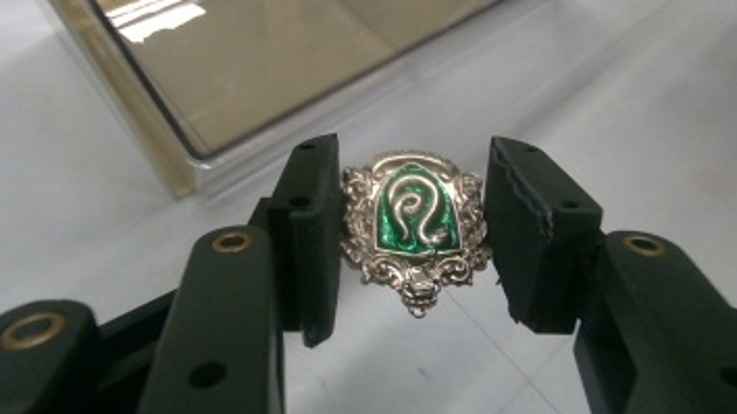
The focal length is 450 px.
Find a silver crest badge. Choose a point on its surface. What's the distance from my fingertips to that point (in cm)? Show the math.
Where the fingertips would meet: at (403, 197), depth ~ 10.8 cm
Silver crest badge: at (415, 227), depth ~ 8.7 cm
Forward = object depth - fingertip depth = 8.7 - 10.8 = -2.1 cm
Right of the fingertips ~ 0.1 cm
Down from the fingertips ~ 0.7 cm
Distance = sqrt(forward**2 + right**2 + down**2) = sqrt((-2.1)**2 + 0.1**2 + 0.7**2) = 2.2 cm
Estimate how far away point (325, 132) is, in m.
0.217
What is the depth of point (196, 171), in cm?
19.7
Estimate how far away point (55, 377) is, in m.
0.052
